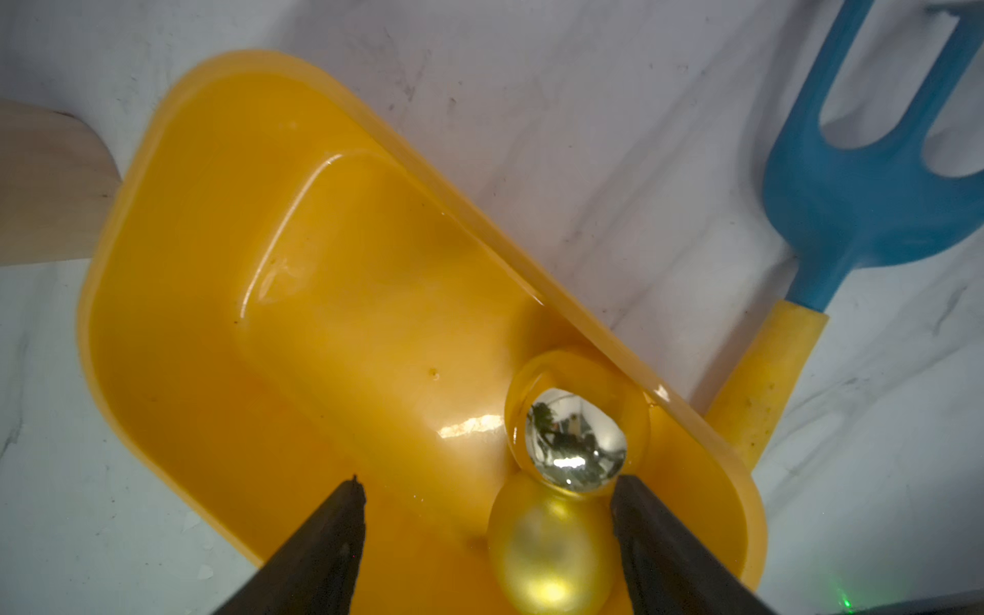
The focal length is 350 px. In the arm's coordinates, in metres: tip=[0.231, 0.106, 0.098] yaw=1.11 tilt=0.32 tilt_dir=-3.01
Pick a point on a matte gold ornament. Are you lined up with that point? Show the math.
Matte gold ornament: pixel (549, 549)
Going straight down, the gripper lands at: (508, 417)
Gap right in the image ≈ 0.019 m
Gap up in the image ≈ -0.042 m
Image right, in the arm's axes = (cos(yaw), sin(yaw)) = (cos(1.11), sin(1.11)) = (0.445, 0.896)
Image up, in the arm's axes = (-sin(yaw), cos(yaw)) = (-0.896, 0.445)
Move = gap right × image right + gap up × image up = 0.019 × (0.445, 0.896) + (-0.042) × (-0.896, 0.445) = (0.046, -0.002) m
Goal = tip + move = (0.231, 0.106) + (0.046, -0.002) = (0.277, 0.104) m
Distance to move = √(0.046² + (-0.002)²) = 0.046 m
Lined up (within 0.02 m)? 0.046 ≥ 0.02, so no
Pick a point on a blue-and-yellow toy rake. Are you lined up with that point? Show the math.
Blue-and-yellow toy rake: pixel (852, 213)
Going straight down, the gripper lands at: (508, 417)
Gap right in the image ≈ 0.120 m
Gap up in the image ≈ 0.074 m
Image right, in the arm's axes = (cos(yaw), sin(yaw)) = (cos(1.11), sin(1.11)) = (0.445, 0.896)
Image up, in the arm's axes = (-sin(yaw), cos(yaw)) = (-0.896, 0.445)
Move = gap right × image right + gap up × image up = 0.120 × (0.445, 0.896) + 0.074 × (-0.896, 0.445) = (-0.013, 0.140) m
Goal = tip + move = (0.231, 0.106) + (-0.013, 0.140) = (0.218, 0.246) m
Distance to move = √((-0.013)² + 0.140²) = 0.141 m
Lined up (within 0.02 m)? 0.141 ≥ 0.02, so no
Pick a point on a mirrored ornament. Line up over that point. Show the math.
Mirrored ornament: pixel (577, 439)
Going straight down, the gripper lands at: (508, 417)
Gap right in the image ≈ 0.027 m
Gap up in the image ≈ -0.002 m
Image right, in the arm's axes = (cos(yaw), sin(yaw)) = (cos(1.11), sin(1.11)) = (0.445, 0.896)
Image up, in the arm's axes = (-sin(yaw), cos(yaw)) = (-0.896, 0.445)
Move = gap right × image right + gap up × image up = 0.027 × (0.445, 0.896) + (-0.002) × (-0.896, 0.445) = (0.014, 0.023) m
Goal = tip + move = (0.231, 0.106) + (0.014, 0.023) = (0.245, 0.129) m
Distance to move = √(0.014² + 0.023²) = 0.027 m
Lined up already (within 0.02 m)? 0.027 ≥ 0.02, so no
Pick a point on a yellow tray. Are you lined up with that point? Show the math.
Yellow tray: pixel (267, 319)
Going straight down, the gripper lands at: (508, 417)
Gap right in the image ≈ -0.140 m
Gap up in the image ≈ 0.021 m
Image right, in the arm's axes = (cos(yaw), sin(yaw)) = (cos(1.11), sin(1.11)) = (0.445, 0.896)
Image up, in the arm's axes = (-sin(yaw), cos(yaw)) = (-0.896, 0.445)
Move = gap right × image right + gap up × image up = -0.140 × (0.445, 0.896) + 0.021 × (-0.896, 0.445) = (-0.081, -0.116) m
Goal = tip + move = (0.231, 0.106) + (-0.081, -0.116) = (0.150, -0.010) m
Distance to move = √((-0.081)² + (-0.116)²) = 0.141 m
Lined up (within 0.02 m)? 0.141 ≥ 0.02, so no
